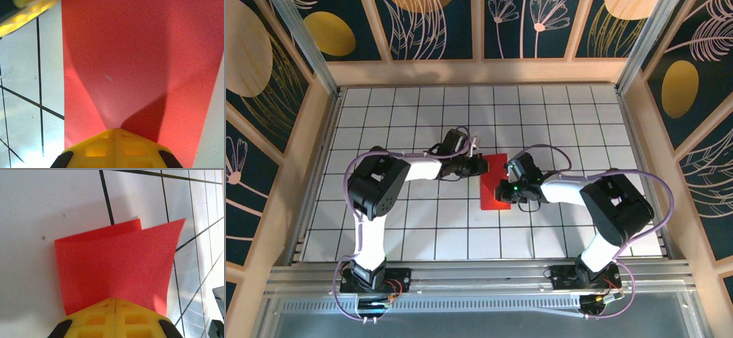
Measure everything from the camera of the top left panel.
1. Estimate the straight-line distance from the gripper tips to the paper at column 133, row 52. Report lengths in inches.
2.2 in
